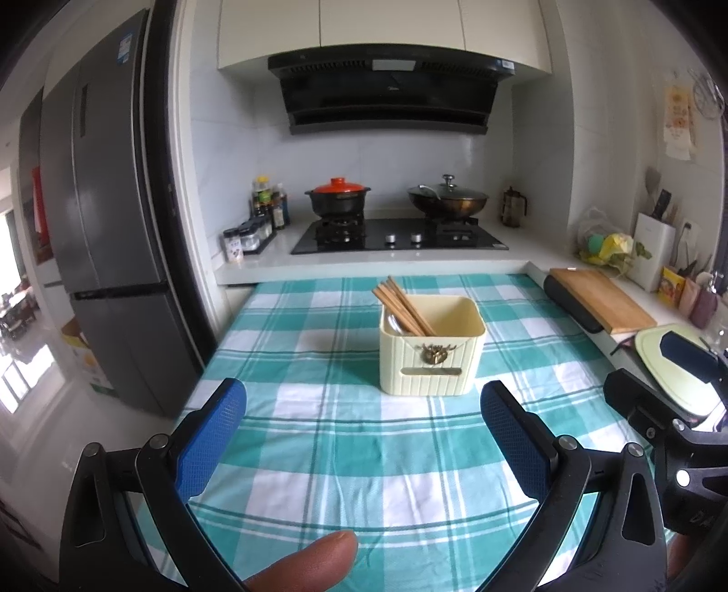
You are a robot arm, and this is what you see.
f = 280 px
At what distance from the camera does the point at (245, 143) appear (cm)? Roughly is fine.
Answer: 100 centimetres
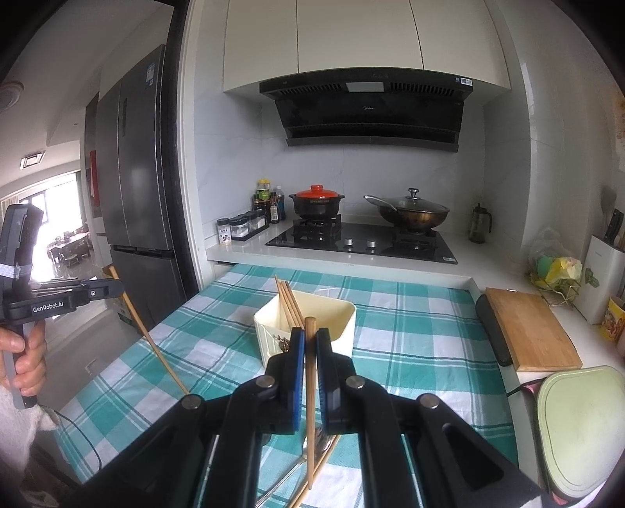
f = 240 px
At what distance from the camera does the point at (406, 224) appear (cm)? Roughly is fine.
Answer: 86 centimetres
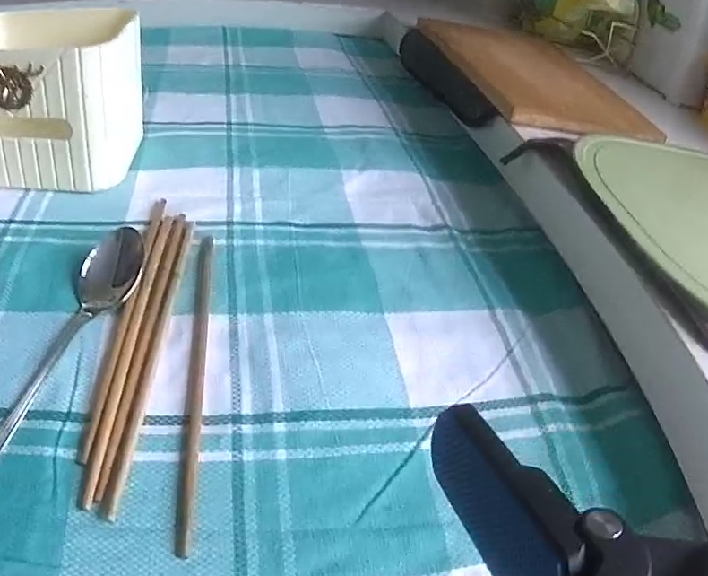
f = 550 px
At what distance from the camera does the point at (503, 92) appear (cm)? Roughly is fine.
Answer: 50 centimetres
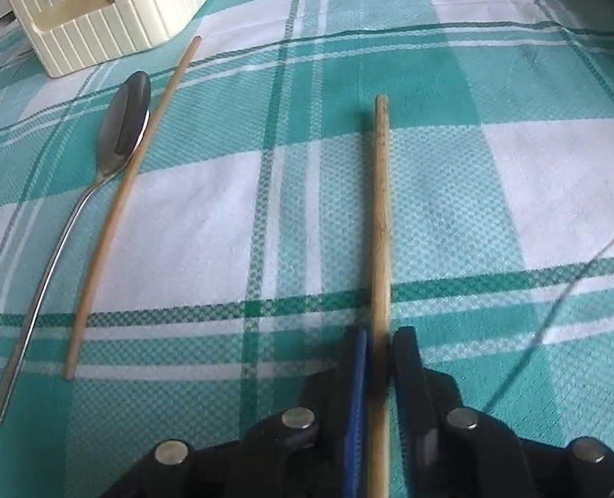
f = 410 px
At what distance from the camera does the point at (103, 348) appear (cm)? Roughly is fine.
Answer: 15 centimetres
